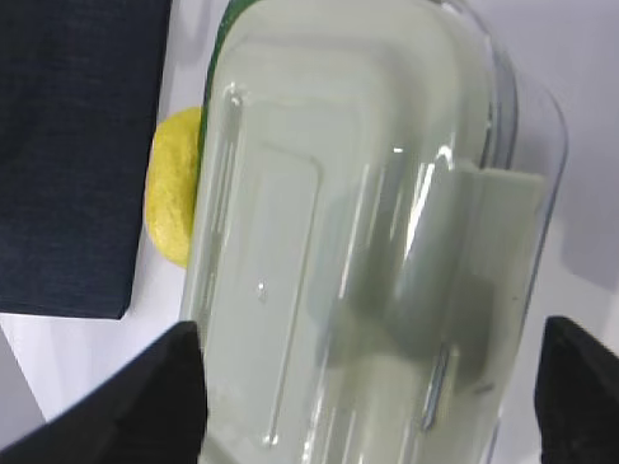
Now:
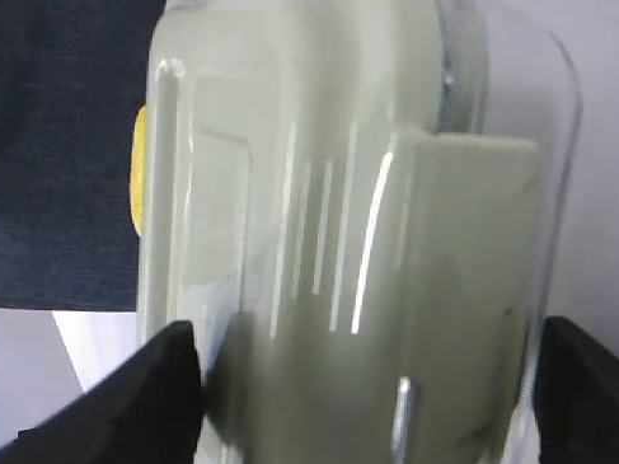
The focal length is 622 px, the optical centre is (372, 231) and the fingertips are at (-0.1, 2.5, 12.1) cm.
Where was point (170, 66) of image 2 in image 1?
[237, 91]
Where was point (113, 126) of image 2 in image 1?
[110, 143]
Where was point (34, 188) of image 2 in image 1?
[34, 196]
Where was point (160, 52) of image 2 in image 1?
[228, 77]
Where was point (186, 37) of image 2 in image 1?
[256, 68]
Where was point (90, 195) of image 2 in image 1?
[84, 205]
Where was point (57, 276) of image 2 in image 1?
[45, 281]
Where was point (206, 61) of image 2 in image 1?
[279, 92]
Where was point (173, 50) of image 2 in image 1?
[241, 77]
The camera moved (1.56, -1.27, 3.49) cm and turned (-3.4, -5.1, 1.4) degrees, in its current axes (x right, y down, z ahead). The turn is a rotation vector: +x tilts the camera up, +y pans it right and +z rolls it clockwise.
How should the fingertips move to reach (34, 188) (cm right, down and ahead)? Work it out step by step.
Same point in image 1: (34, 196)
Lens distortion: small
Corrected for the turn = (34, 196) rotated by (3.4, 5.1, -1.4) degrees = (100, 168)
Parallax in x = 100 − 34 = 66 px
Pixels from centre = 100 − 372 = -272 px
Depth = (focal length × move right − pixels from centre × move ahead) ÷ parallax = (622 × 1.56 − (-272) × 3.49) ÷ 66 = (970.32 − (-949.28)) ÷ 66 = 1919.6 ÷ 66 = 29.1 cm
Right of the camera ≈ -15.6 cm
Down from the camera ≈ -2.0 cm
From the fingertips = (right, down, depth) − fingertips = (-15.6, -2.0, 29.1) − (-0.1, 2.5, 12.1) = (-15.5, -4.5, 17.0) cm
Between the fingers? no
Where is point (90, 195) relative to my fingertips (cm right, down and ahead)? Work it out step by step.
Same point in image 1: (84, 205)
Lens distortion: small
Corrected for the turn = (84, 205) rotated by (3.4, 5.1, -1.4) degrees = (147, 176)
Parallax in x = 147 − 90 = 57 px
Pixels from centre = 147 − 372 = -225 px
Depth = (focal length × move right − pixels from centre × move ahead) ÷ parallax = (622 × 1.56 − (-225) × 3.49) ÷ 57 = (970.32 − (-785.25)) ÷ 57 = 1755.57 ÷ 57 = 30.8 cm
Right of the camera = (x − centre x) × depth ÷ focal length = (90 − 372) × 30.8 ÷ 622 = -14.0 cm
Down from the camera = (y − centre y) × depth ÷ focal length = (195 − 231) × 30.8 ÷ 622 = -1.8 cm
From the fingertips = (right, down, depth) − fingertips = (-14.0, -1.8, 30.8) − (-0.1, 2.5, 12.1) = (-13.9, -4.3, 18.7) cm
Between the fingers? no
